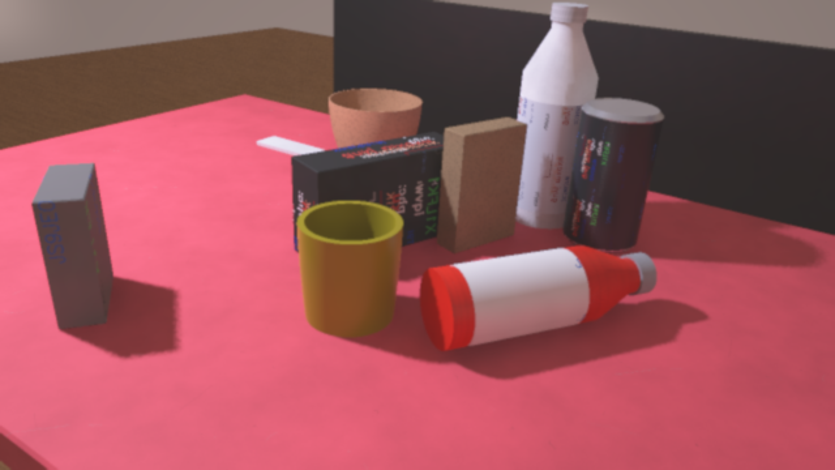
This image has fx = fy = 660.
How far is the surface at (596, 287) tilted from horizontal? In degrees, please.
65
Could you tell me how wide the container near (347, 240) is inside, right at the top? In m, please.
0.061
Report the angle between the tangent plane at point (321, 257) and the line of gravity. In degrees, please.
1
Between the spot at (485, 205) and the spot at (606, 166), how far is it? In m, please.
0.103
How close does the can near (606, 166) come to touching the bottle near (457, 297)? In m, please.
0.066
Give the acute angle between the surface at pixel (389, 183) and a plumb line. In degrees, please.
0
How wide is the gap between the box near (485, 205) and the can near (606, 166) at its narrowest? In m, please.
0.044
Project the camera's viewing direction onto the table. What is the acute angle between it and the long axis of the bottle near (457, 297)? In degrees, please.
66
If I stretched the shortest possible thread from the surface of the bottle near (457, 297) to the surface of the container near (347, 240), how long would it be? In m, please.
0.016
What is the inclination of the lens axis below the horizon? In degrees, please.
25
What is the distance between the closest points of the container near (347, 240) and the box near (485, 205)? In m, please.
0.091
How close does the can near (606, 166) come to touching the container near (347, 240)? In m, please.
0.188
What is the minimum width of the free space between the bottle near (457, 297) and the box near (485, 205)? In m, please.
0.088
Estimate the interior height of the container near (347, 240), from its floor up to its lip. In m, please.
0.065
